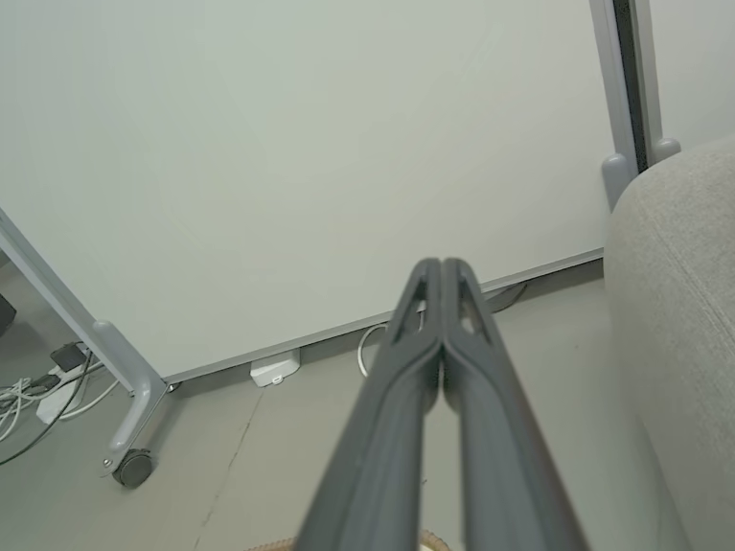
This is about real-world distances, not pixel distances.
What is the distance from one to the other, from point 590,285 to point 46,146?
2.988ft

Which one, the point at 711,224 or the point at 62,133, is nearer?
the point at 711,224

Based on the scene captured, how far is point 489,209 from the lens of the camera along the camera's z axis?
73.4 centimetres

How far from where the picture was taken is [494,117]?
65.2 centimetres

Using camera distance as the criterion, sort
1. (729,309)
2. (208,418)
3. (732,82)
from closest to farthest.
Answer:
1. (729,309)
2. (732,82)
3. (208,418)

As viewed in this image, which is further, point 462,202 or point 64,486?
point 64,486

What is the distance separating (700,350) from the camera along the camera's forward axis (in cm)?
26.1

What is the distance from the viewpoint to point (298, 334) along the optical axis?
926 millimetres

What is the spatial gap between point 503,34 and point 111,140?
591 mm

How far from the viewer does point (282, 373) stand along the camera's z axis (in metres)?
0.983

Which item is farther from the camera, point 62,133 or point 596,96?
point 62,133

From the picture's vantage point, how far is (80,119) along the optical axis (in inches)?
28.90

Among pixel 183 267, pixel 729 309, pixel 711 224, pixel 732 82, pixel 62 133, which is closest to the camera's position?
pixel 729 309

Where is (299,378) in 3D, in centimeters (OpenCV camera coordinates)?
(-13.0, 20.0, 96.3)

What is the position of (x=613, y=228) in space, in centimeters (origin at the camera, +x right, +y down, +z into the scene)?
(24.3, -4.6, 43.1)

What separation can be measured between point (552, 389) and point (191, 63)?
69.0 centimetres

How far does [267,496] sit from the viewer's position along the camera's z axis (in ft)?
2.493

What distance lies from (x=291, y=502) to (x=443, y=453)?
0.239 m

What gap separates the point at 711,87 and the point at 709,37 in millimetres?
71

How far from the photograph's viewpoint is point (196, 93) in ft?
2.265

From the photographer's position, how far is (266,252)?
829 millimetres

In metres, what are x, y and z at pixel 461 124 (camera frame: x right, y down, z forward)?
(0.135, -0.222, 0.663)

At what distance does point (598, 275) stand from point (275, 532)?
0.666 metres
